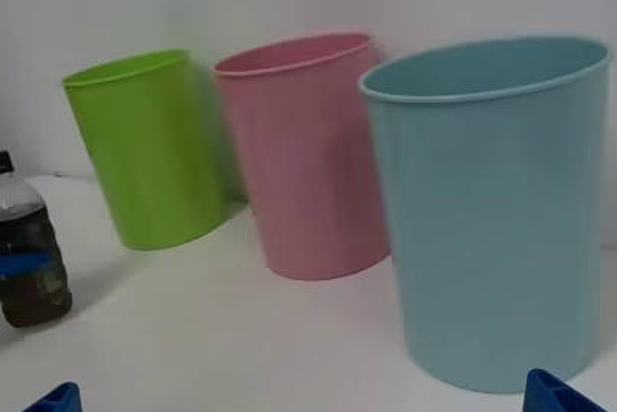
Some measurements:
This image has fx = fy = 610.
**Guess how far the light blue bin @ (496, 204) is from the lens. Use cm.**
35 cm

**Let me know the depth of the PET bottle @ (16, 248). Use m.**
0.58 m

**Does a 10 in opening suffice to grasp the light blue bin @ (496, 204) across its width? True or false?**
true

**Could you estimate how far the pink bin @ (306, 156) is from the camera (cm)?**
53 cm

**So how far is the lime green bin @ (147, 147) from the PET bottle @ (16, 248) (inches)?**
7 in

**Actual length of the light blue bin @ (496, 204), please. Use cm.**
26 cm

